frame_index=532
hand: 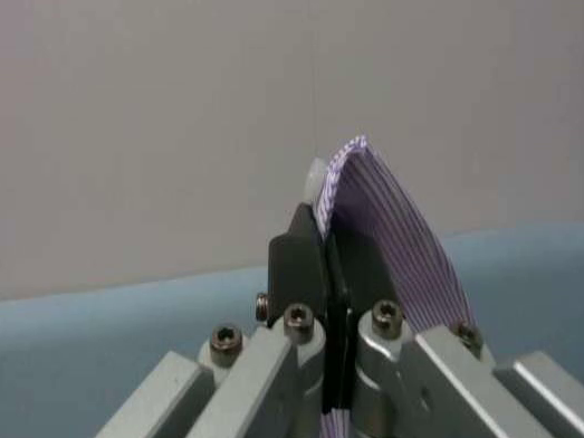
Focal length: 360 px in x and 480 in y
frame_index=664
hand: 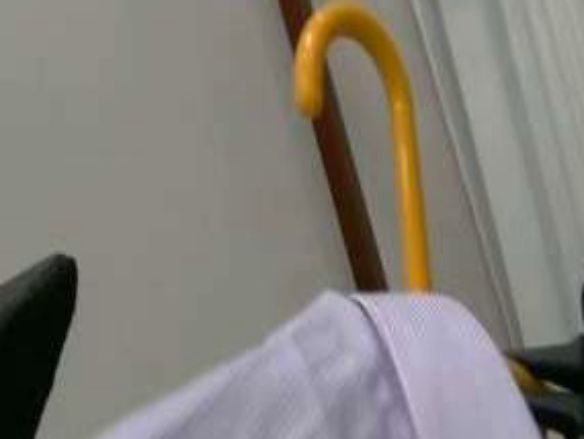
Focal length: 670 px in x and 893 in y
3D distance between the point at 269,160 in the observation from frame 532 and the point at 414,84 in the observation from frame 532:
29.6 cm
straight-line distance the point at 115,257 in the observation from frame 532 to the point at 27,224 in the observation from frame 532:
14.4 cm
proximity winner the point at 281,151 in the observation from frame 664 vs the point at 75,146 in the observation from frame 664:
the point at 75,146 in the observation from frame 664
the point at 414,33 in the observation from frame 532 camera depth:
68.5 cm
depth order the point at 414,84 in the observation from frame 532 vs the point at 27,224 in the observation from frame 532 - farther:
the point at 414,84 in the observation from frame 532
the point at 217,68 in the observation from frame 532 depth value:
62.3 cm
